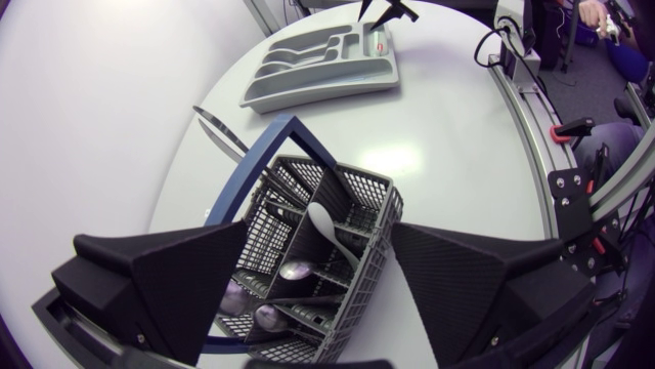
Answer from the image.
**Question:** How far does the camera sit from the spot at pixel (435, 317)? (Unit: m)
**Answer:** 0.061 m

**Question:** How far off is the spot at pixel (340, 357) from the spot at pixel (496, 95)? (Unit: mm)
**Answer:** 505 mm

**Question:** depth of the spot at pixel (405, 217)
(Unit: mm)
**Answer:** 303 mm

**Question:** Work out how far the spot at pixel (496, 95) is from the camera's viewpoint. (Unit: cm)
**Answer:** 32.8 cm

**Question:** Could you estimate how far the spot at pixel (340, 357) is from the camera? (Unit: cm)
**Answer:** 23.2 cm

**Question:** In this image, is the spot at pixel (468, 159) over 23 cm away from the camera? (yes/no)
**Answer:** Yes

